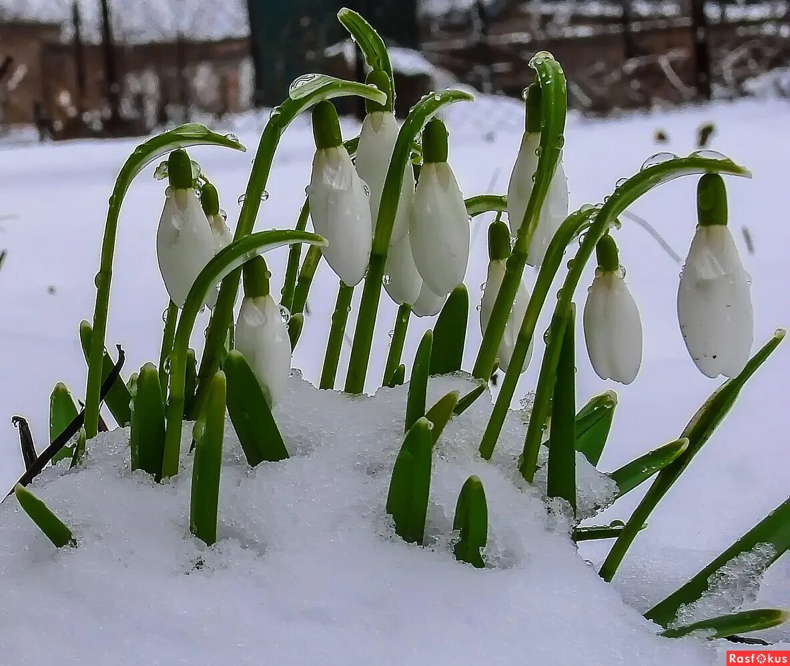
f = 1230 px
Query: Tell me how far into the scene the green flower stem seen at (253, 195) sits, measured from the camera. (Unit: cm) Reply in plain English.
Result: The green flower stem seen at (253, 195) has a depth from the camera of 18.1 cm.
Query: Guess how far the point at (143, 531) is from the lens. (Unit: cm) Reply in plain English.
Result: From where the picture was taken, the point at (143, 531) is about 17.9 cm away.
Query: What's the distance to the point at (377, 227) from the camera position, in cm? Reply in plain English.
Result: Measured from the camera, the point at (377, 227) is 18.6 cm away.
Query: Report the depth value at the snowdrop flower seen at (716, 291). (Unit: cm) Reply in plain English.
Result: From the lens, the snowdrop flower seen at (716, 291) is about 17.1 cm away.
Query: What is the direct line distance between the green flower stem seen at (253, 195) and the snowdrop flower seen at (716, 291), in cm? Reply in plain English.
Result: The snowdrop flower seen at (716, 291) lies at a distance from the green flower stem seen at (253, 195) of about 6.8 cm.
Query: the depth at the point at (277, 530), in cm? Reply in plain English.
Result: The z-distance from the camera to the point at (277, 530) is 18.0 cm.
